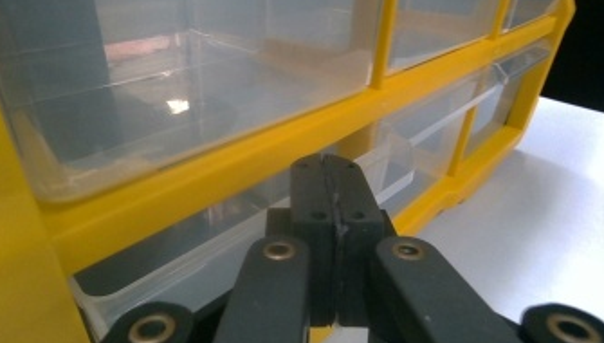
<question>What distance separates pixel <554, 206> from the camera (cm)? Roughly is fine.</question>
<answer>30 cm</answer>
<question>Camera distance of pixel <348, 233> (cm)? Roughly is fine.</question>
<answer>8 cm</answer>
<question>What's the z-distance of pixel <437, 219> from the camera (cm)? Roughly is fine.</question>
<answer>28 cm</answer>
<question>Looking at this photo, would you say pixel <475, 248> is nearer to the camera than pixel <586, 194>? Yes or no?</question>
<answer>yes</answer>
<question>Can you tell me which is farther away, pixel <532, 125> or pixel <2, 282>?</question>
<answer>pixel <532, 125></answer>
